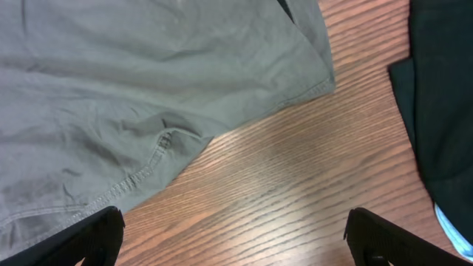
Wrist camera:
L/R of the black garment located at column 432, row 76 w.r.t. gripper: right
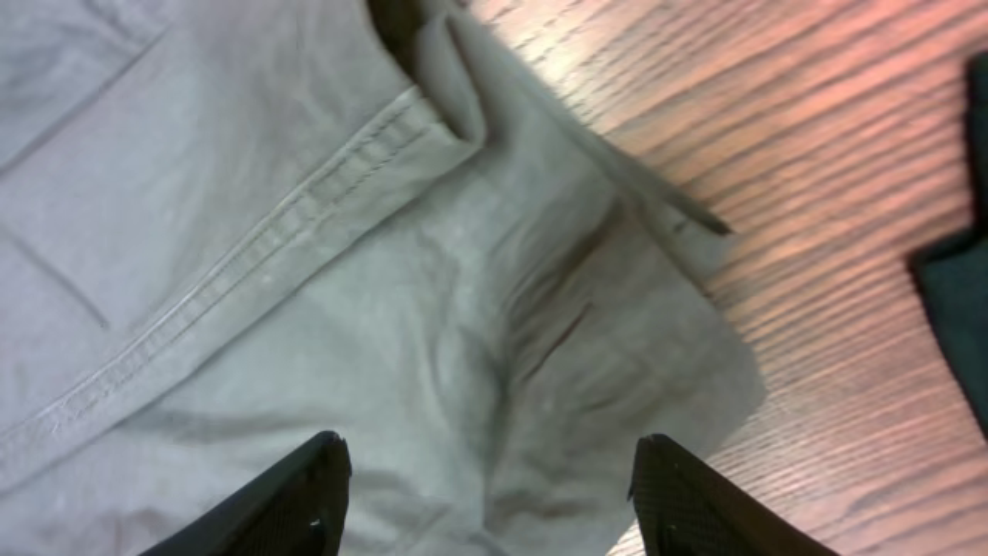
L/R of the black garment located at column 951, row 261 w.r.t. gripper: right
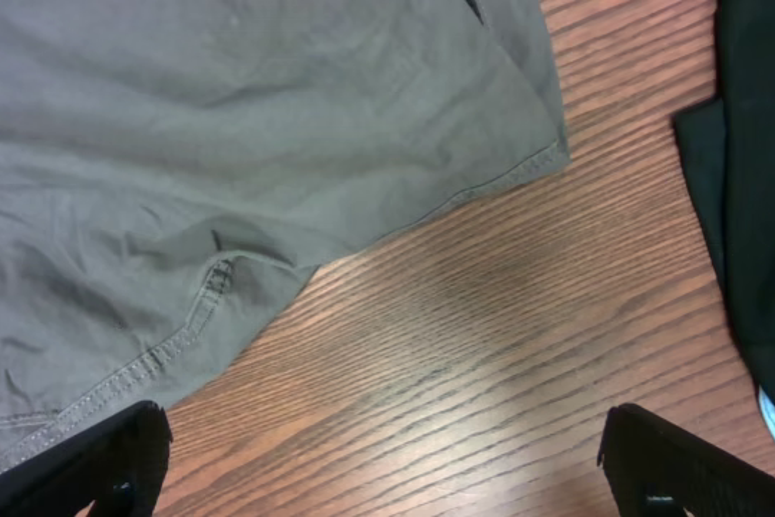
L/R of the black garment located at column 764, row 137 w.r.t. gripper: right
